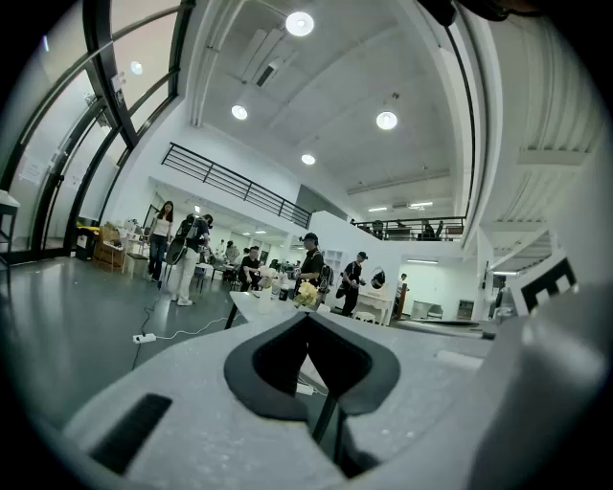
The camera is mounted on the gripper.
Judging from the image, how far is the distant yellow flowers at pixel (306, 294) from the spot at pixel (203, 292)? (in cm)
Approx. 316.5 centimeters
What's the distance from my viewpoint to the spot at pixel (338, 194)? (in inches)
Approx. 311.6 inches
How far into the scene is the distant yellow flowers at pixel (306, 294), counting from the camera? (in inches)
Approx. 33.0 inches
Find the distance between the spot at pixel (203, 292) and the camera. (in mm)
Approx. 2778 millimeters
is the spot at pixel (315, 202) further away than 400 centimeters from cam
Yes
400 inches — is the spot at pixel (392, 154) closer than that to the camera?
Yes
